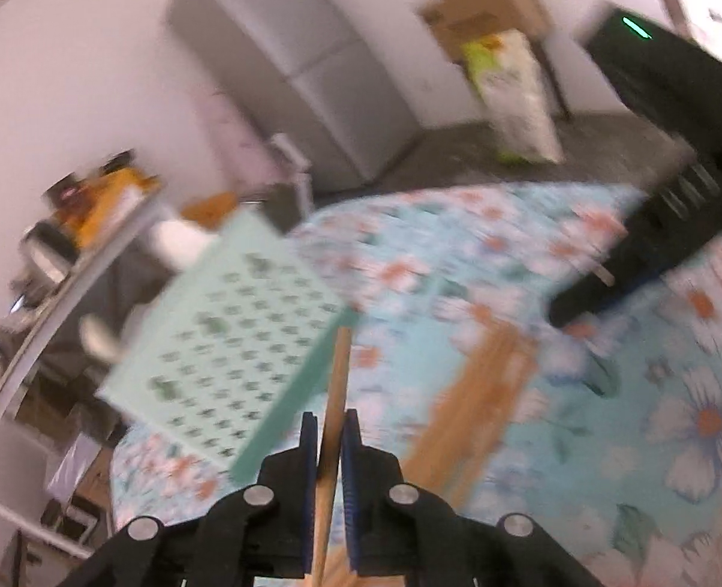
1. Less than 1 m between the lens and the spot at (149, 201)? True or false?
True
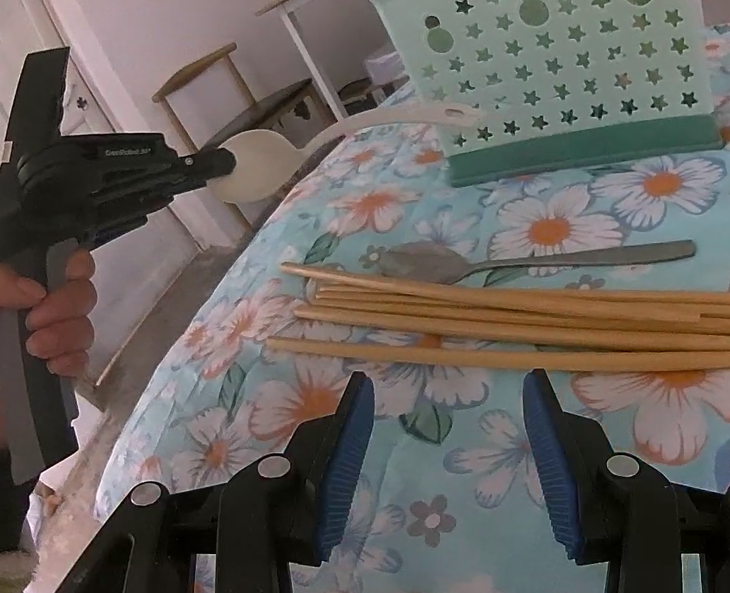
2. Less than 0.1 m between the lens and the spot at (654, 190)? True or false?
False
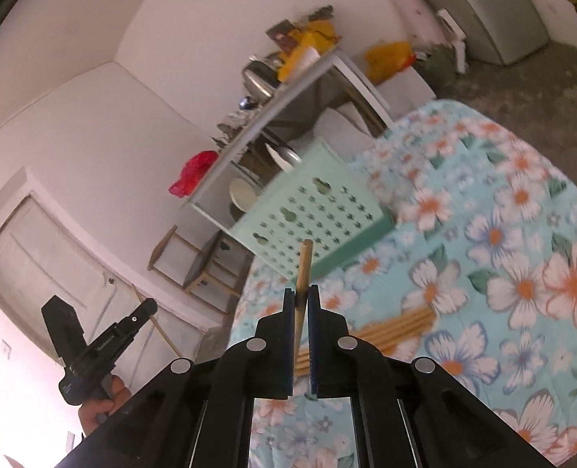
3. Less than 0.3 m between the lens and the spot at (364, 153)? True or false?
False
